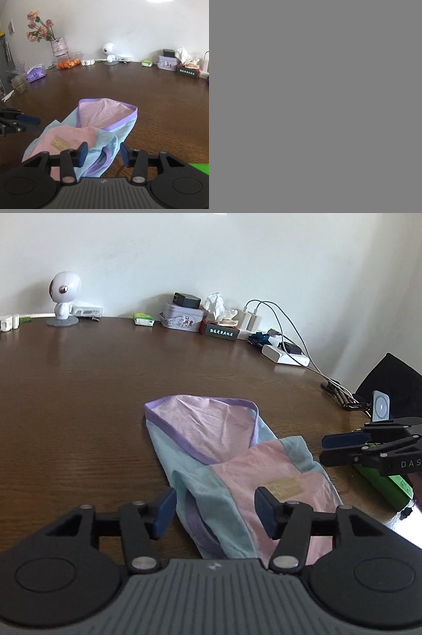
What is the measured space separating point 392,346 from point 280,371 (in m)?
0.99

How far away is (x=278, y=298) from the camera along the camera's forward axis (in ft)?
2.46

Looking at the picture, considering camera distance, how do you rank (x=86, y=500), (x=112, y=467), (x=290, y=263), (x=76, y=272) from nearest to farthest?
(x=86, y=500), (x=112, y=467), (x=76, y=272), (x=290, y=263)

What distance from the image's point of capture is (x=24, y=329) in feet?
1.36

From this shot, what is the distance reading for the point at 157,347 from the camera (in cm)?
48.9

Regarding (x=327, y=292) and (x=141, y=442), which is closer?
(x=141, y=442)

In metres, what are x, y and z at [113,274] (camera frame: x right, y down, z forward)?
(-0.267, -0.407, 0.533)

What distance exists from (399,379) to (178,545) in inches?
41.18

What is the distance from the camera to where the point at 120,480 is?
21.2cm

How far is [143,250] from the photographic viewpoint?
517 mm

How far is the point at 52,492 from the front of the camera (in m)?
0.18

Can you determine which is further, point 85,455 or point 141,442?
point 141,442

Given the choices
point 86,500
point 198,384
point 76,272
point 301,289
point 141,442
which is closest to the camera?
point 86,500

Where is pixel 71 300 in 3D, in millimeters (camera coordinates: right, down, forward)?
(-340, -302, 464)

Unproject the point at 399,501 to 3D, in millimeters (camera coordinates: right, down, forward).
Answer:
(294, 118, 280)

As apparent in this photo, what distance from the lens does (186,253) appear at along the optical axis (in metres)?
0.56

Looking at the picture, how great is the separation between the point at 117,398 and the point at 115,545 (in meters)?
0.20

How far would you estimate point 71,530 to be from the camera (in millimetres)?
76

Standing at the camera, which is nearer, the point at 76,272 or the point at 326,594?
the point at 326,594

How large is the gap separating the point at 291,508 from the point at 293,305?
876 millimetres

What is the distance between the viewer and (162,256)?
1.801 feet

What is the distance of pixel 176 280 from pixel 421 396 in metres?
0.98

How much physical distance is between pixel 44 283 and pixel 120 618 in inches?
28.98
